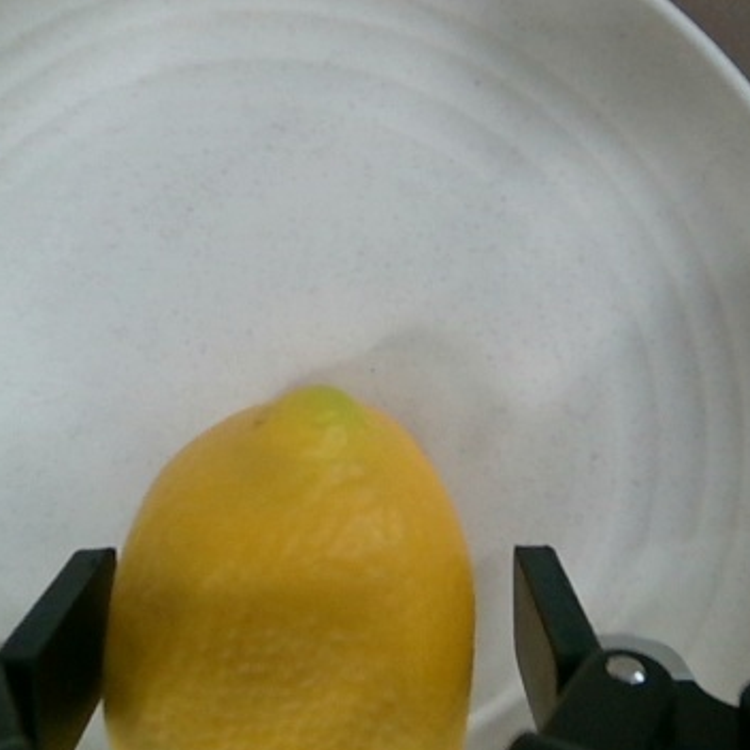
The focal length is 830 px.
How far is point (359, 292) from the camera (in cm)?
16.1
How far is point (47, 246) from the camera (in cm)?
16.1
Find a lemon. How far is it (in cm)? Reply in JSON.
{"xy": [290, 642], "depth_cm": 11.5}
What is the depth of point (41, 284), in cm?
16.3
